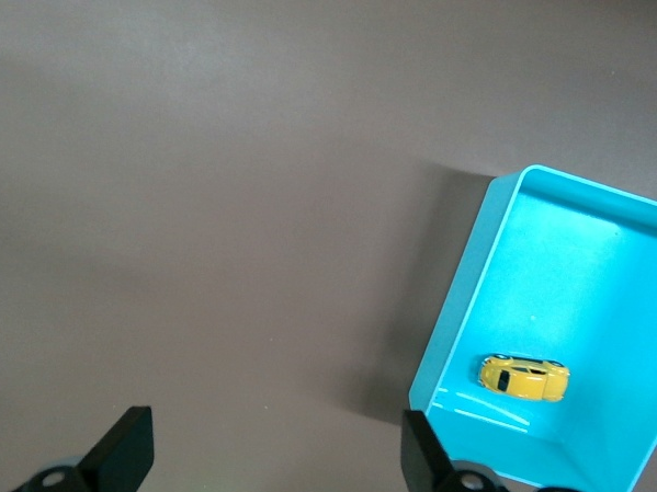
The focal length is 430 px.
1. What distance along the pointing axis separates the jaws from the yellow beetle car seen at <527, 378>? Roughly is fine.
0.32 meters along the approach axis.
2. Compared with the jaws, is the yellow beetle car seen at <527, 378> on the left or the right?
I'd say right.
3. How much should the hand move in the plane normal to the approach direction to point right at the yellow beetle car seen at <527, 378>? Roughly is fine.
It's 0.27 meters right and 0.11 meters down.
